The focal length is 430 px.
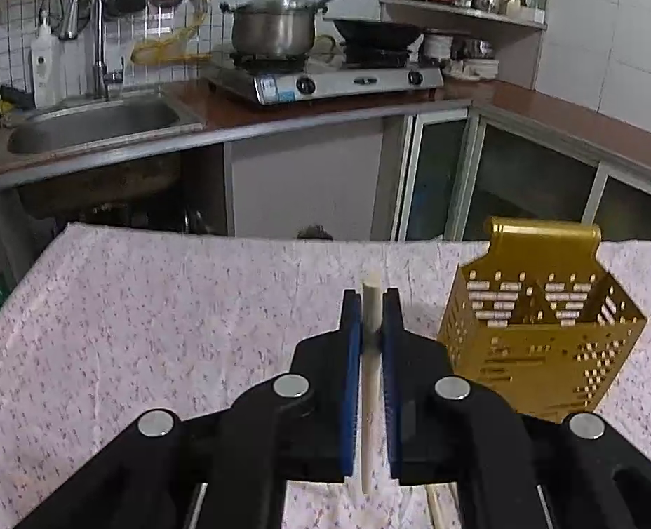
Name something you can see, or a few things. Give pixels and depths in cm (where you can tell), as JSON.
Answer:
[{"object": "floral cloth", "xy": [145, 326], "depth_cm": 42.1}, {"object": "yellow perforated utensil holder", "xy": [541, 338], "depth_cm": 27.8}, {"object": "stove", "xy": [320, 77], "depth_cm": 109.2}, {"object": "sink", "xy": [89, 123], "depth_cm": 94.3}, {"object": "wooden chopstick", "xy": [367, 403]}]

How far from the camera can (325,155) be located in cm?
122.1

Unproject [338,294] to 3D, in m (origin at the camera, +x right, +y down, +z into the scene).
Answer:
(0.014, 0.034, 0.490)

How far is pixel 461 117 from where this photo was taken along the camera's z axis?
140.8 cm

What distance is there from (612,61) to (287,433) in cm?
193.7

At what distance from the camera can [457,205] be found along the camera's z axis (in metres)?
1.616

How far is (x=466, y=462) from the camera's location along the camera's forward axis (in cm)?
6.5

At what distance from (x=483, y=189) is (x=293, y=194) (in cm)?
76.1

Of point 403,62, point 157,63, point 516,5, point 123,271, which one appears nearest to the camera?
point 123,271

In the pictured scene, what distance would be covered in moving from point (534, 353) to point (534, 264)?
3.30 inches

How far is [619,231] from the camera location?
1124 millimetres

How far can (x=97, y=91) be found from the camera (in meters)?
1.087

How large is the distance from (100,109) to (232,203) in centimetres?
48.6

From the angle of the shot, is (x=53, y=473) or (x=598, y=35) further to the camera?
(x=598, y=35)

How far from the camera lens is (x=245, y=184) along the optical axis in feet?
3.570

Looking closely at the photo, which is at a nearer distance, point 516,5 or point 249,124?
point 249,124

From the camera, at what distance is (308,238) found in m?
1.354

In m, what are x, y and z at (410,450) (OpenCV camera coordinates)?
(0.014, 0.034, 0.072)
